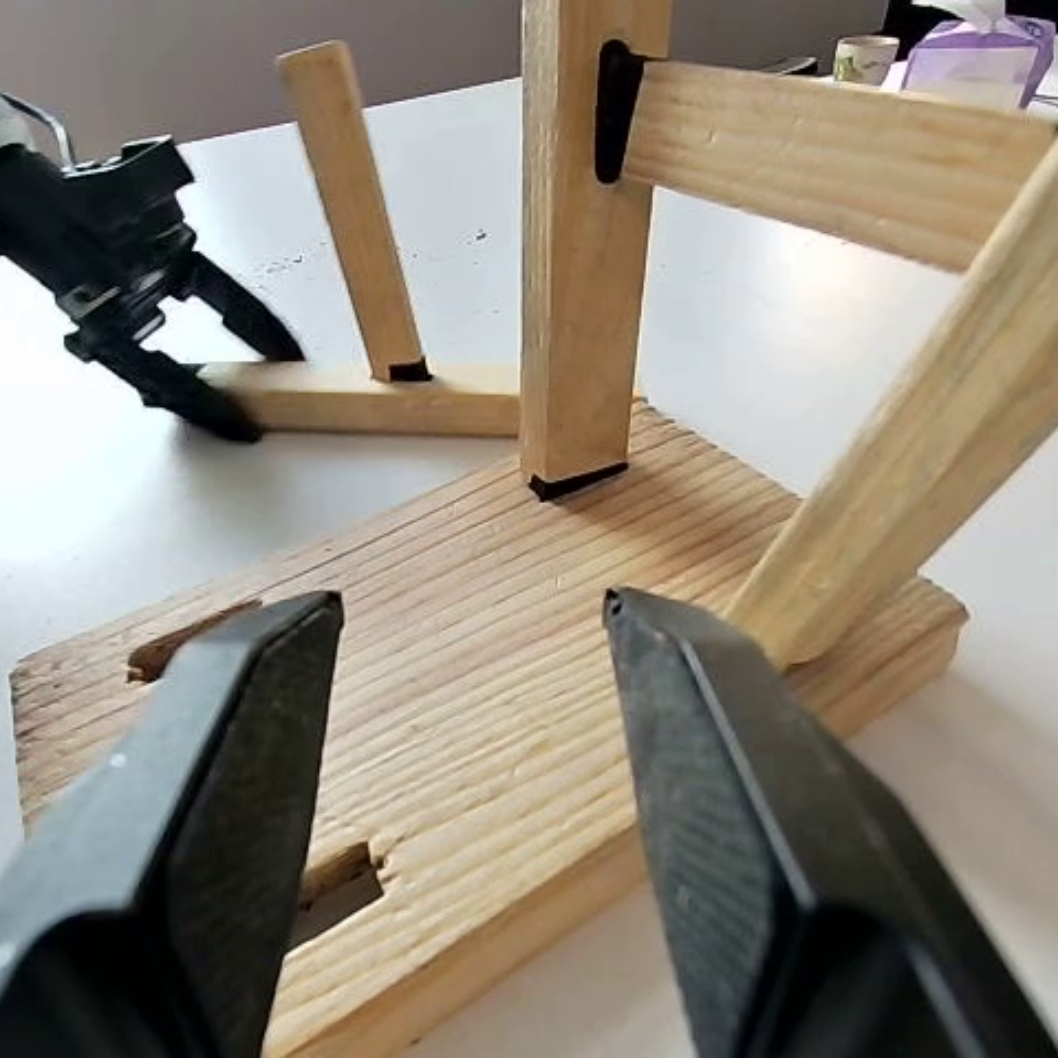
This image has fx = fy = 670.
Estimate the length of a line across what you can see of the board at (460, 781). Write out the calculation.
Actual size: about 13.1 cm
Endpoints: (357, 530), (533, 956)
Size in pixels = sqrt((533 - 357)^2 + (956 - 530)^2) = 461 px
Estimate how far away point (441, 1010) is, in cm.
14.2
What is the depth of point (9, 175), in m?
0.27
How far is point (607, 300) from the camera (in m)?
0.20
